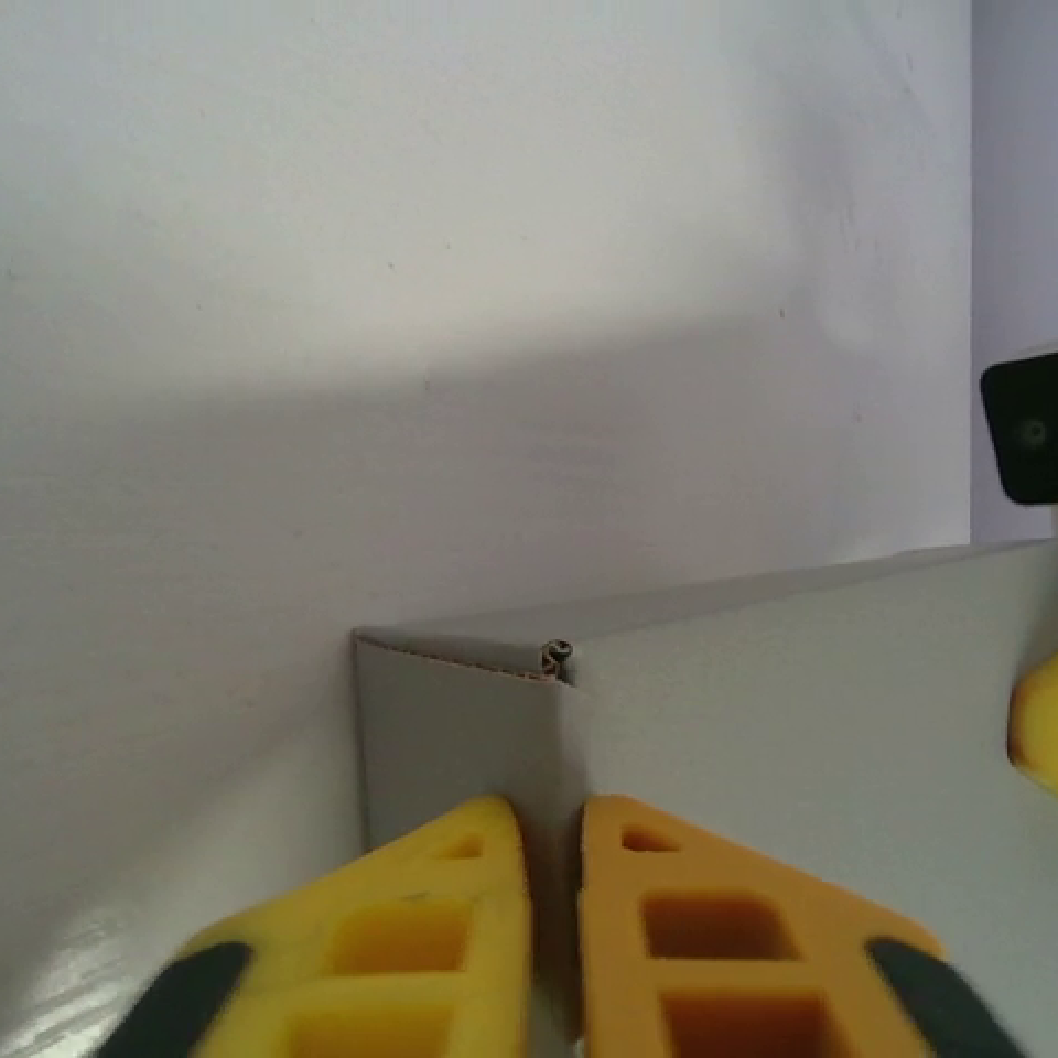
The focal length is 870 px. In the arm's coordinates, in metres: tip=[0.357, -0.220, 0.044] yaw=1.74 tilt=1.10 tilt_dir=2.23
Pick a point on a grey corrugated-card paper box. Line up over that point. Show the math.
Grey corrugated-card paper box: at (812, 715)
Going straight down, the gripper lands at: (368, 807)
Gap right in the image: about 0.038 m
Gap up in the image: about 0.009 m
Image right, in the arm's axes = (cos(yaw), sin(yaw)) = (cos(1.74), sin(1.74)) = (-0.168, 0.986)
Image up, in the arm's axes = (-sin(yaw), cos(yaw)) = (-0.986, -0.168)
Move = gap right * image right + gap up * image up = 0.038 * (-0.168, 0.986) + 0.009 * (-0.986, -0.168) = (-0.015, 0.036) m
Goal = tip + move = (0.357, -0.220) + (-0.015, 0.036) = (0.342, -0.184) m
Length of the move = sqrt((-0.015)^2 + 0.036^2) = 0.039 m
Lined up before the move (within 0.02 m)? 0.039 >= 0.02, so no
